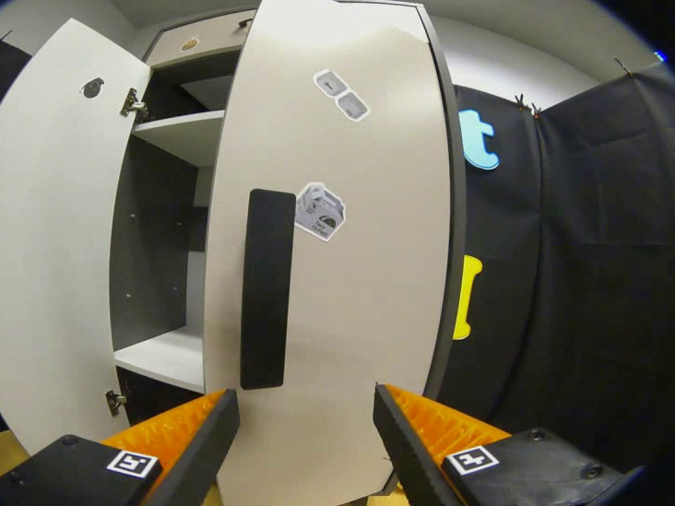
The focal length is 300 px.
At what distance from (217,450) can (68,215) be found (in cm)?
40.3

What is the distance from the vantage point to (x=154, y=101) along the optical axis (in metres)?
0.418

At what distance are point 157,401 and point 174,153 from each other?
0.613 m

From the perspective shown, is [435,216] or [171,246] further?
[171,246]

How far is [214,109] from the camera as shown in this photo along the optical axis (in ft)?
2.039

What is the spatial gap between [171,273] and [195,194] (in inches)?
8.68

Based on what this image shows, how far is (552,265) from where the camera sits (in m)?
0.887

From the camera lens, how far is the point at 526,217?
951 millimetres

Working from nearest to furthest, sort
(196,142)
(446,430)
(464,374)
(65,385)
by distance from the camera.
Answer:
(446,430), (65,385), (196,142), (464,374)

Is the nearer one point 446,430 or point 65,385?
point 446,430

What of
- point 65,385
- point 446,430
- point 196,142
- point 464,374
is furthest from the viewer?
point 464,374

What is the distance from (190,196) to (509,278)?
3.473 ft

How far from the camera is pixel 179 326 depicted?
0.582m

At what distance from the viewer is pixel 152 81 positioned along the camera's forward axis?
1.291ft

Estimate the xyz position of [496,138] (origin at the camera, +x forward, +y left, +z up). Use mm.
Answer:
(969, -644, 509)

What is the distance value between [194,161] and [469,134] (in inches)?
37.79

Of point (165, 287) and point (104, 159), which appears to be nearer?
point (104, 159)

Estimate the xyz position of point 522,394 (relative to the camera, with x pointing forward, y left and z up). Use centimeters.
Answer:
(84.8, -73.5, -59.4)

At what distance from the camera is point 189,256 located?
614mm

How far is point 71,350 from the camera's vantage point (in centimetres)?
27.5

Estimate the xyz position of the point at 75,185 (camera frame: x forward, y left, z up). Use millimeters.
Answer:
(282, 364, 114)

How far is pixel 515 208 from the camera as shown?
954 mm
